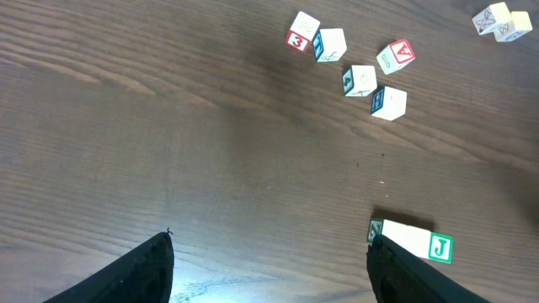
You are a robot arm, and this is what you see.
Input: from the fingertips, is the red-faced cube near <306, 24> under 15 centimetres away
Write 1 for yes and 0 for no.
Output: 0
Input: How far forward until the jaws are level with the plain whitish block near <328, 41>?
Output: Roughly 280 millimetres.
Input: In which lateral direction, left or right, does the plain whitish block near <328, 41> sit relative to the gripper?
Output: Right.
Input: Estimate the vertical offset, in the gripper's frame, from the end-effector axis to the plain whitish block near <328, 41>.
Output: 47 millimetres up.
